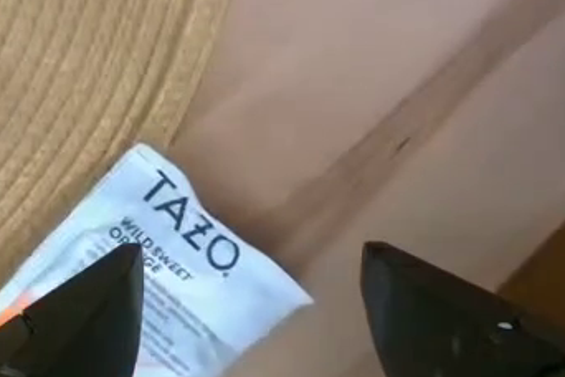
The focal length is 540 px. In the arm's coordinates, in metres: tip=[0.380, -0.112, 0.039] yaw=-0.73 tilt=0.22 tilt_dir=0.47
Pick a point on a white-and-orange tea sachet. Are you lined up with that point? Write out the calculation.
White-and-orange tea sachet: pixel (167, 298)
Going straight down, the gripper lands at: (237, 221)
Gap right in the image ~ -0.020 m
Gap up in the image ~ -0.021 m
Image right, in the arm's axes = (cos(yaw), sin(yaw)) = (cos(-0.73), sin(-0.73)) = (0.745, -0.667)
Image up, in the arm's axes = (-sin(yaw), cos(yaw)) = (0.667, 0.745)
Move = gap right * image right + gap up * image up = -0.020 * (0.745, -0.667) + (-0.021) * (0.667, 0.745) = (-0.029, -0.002) m
New position = tip + move = (0.380, -0.112) + (-0.029, -0.002) = (0.351, -0.114) m
Length of the move = sqrt((-0.029)**2 + (-0.002)**2) = 0.029 m
Lined up (within 0.02 m)? 0.029 >= 0.02, so no
